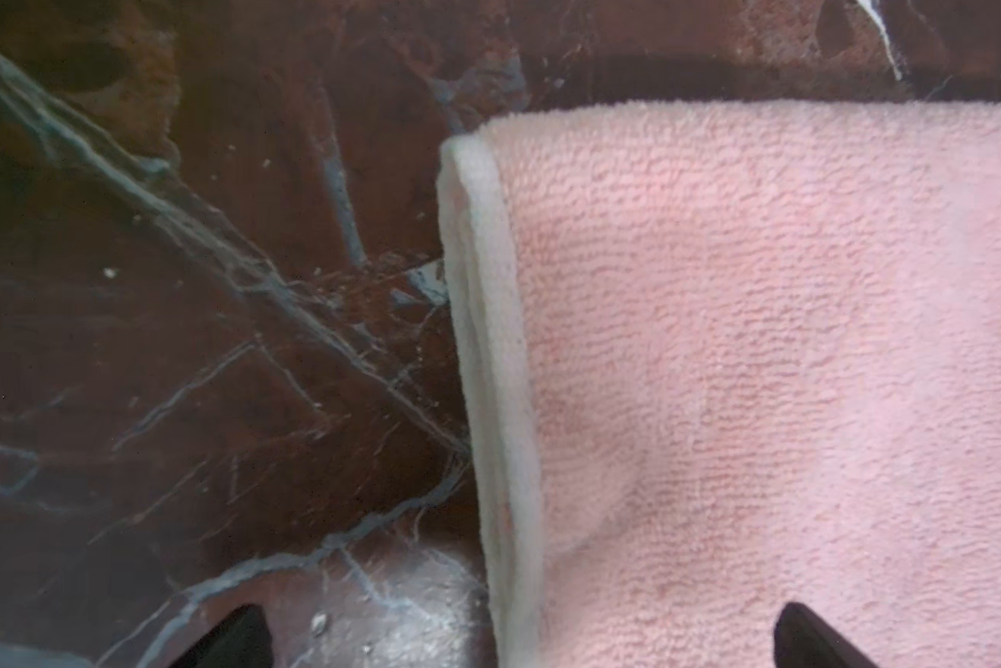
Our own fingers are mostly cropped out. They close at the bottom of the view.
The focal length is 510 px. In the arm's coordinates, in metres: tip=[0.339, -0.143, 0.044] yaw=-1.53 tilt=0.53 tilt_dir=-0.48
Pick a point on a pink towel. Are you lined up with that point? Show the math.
Pink towel: at (855, 353)
Where the gripper would land: (484, 572)
Error right in the picture: about 0.099 m
Error up in the picture: about 0.048 m
Picture right, in the arm's axes = (cos(yaw), sin(yaw)) = (cos(-1.53), sin(-1.53)) = (0.041, -0.999)
Picture up, in the arm's axes = (-sin(yaw), cos(yaw)) = (0.999, 0.041)
Move = error right * picture right + error up * picture up = 0.099 * (0.041, -0.999) + 0.048 * (0.999, 0.041) = (0.052, -0.097) m
New position = tip + move = (0.339, -0.143) + (0.052, -0.097) = (0.391, -0.240) m
Distance to move = sqrt(0.052^2 + (-0.097)^2) = 0.110 m
Lined up (within 0.02 m)? 0.110 >= 0.02, so no
